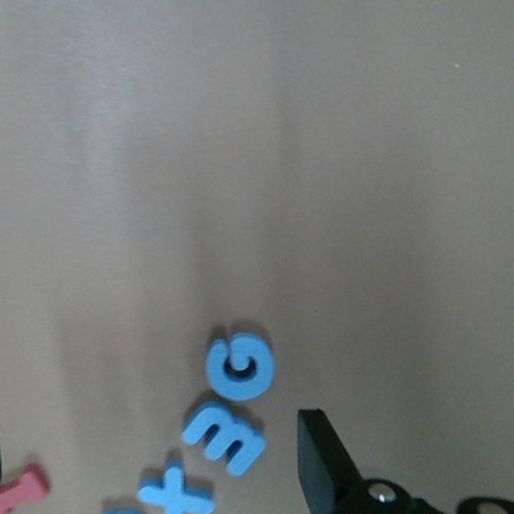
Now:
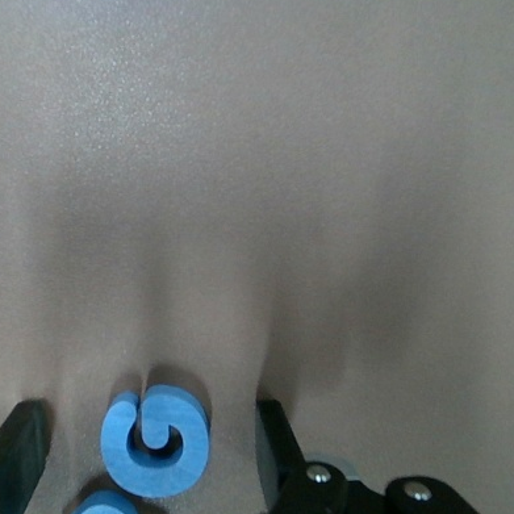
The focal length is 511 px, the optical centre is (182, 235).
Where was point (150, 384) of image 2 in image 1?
[233, 332]
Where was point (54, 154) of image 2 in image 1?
[163, 198]
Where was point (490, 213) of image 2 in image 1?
[434, 209]
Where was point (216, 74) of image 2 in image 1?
[258, 140]
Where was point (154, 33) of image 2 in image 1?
[218, 119]
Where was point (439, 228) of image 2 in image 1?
[403, 221]
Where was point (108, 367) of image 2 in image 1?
[206, 324]
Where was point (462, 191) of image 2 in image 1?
[415, 197]
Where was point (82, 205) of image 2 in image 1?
[182, 228]
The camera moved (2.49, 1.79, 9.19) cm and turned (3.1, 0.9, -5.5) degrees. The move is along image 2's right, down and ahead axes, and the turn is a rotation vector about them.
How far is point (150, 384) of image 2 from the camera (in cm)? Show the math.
Same point in image 1: (233, 332)
Lens distortion: small
Without the rotation = (233, 332) rotated by (-3.1, -0.9, 5.5) degrees = (215, 365)
Parallax in x = 215 - 150 = 65 px
Pixels from centre = 215 - 182 = 33 px
Depth = (focal length × move right - pixels from centre × move ahead) / parallax = (511 × 2.49 - 33 × 9.19) / 65 = (1272.39 - 303.27) / 65 = 969.12 / 65 = 14.9 cm
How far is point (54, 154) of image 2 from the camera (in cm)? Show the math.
Same point in image 1: (163, 198)
Lens distortion: small
Without the rotation = (163, 198) rotated by (-3.1, -0.9, 5.5) degrees = (157, 224)
Parallax in x = 157 - 54 = 103 px
Pixels from centre = 157 - 182 = -25 px
Depth = (focal length × move right - pixels from centre × move ahead) / parallax = (511 × 2.49 - (-25) × 9.19) / 103 = (1272.39 - (-229.75)) / 103 = 1502.14 / 103 = 14.6 cm
